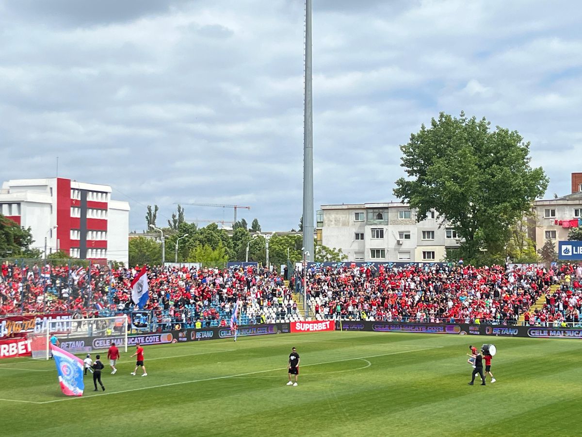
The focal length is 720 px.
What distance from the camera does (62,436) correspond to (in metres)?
20.6

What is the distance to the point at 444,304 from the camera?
62.7 meters

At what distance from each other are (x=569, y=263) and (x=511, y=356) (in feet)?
107

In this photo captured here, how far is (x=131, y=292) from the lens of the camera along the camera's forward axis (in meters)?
48.7

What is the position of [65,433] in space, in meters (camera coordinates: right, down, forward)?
(-6.54, 6.23, 20.94)

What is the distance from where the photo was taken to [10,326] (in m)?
44.1

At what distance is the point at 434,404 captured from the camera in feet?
83.7

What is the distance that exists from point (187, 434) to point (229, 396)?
6803 mm

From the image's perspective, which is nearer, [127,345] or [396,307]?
[127,345]

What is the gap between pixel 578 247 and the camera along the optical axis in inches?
2488

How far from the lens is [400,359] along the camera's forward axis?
4006cm

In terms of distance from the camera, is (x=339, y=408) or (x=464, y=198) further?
(x=464, y=198)

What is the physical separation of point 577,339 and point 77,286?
35477mm

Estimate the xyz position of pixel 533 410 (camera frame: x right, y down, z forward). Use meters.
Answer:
(8.15, 6.44, 24.28)

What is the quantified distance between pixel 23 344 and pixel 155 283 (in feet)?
60.0

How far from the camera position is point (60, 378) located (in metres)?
27.8

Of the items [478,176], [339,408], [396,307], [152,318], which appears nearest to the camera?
[339,408]

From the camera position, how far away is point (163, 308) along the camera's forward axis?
185ft

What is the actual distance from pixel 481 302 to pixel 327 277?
55.1ft

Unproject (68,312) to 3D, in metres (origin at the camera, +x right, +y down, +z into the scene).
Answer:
(-14.74, 6.21, 47.81)

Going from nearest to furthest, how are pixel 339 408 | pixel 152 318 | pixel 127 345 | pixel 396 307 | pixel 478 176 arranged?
pixel 339 408 → pixel 127 345 → pixel 152 318 → pixel 396 307 → pixel 478 176

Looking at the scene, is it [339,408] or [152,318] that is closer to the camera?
[339,408]

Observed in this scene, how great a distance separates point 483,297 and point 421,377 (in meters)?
31.1
